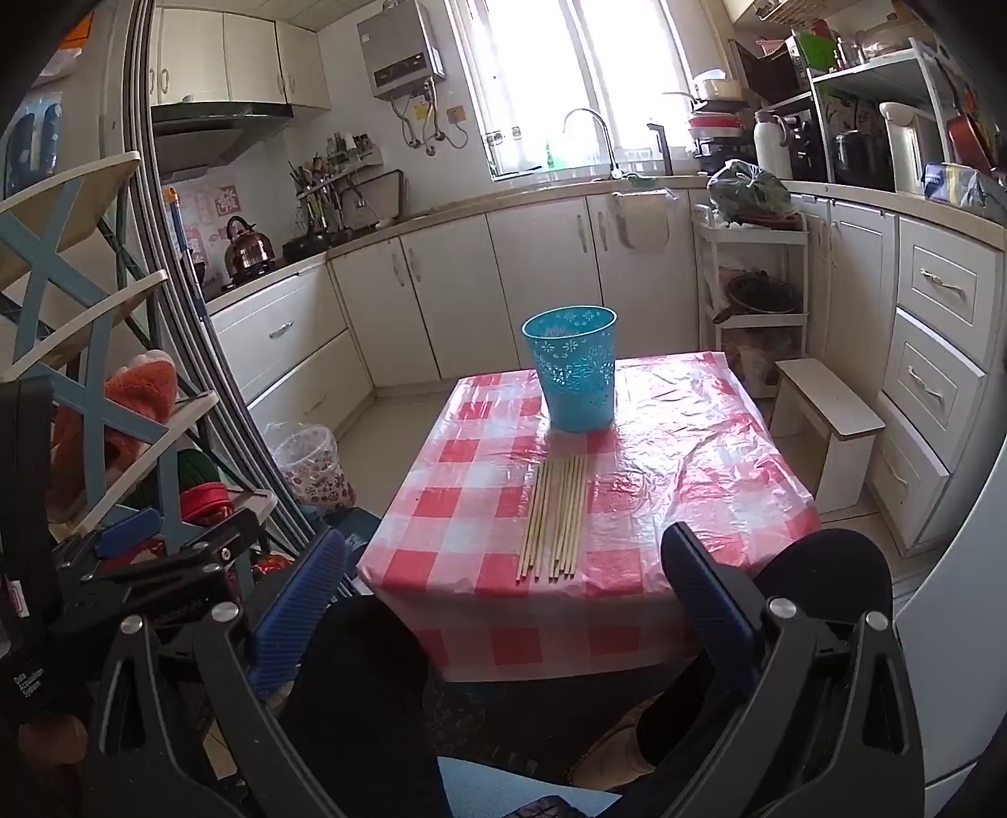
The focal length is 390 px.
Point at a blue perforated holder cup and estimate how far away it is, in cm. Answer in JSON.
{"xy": [571, 341], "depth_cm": 48.1}
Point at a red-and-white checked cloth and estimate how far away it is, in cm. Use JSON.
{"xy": [686, 450], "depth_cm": 47.4}
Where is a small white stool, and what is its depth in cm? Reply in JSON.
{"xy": [812, 393], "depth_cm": 75.0}
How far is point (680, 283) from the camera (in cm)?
124.7
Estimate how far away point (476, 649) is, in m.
0.388
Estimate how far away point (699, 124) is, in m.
1.069
